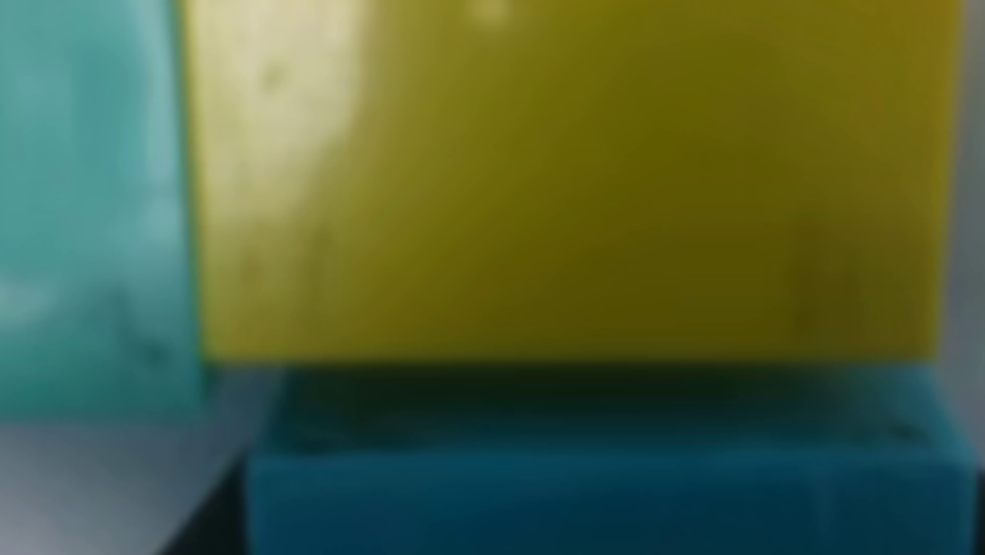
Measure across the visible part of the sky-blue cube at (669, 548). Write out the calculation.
Actual size: about 4.2 cm
Opposite edges: (249, 548), (973, 548)
Size in the image = 973 - 249 = 724 px
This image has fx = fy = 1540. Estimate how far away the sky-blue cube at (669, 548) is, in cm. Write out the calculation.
Distance from the camera = focal length * actual size / size in the image = 1540 * 4.2 / 724 = 8.9 cm
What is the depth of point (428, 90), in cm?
8.1
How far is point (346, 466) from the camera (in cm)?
8.8
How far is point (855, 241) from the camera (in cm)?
8.4
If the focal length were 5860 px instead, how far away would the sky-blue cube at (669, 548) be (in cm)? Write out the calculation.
Distance from the camera = focal length * actual size / size in the image = 5860 * 4.2 / 724 = 34.0 cm
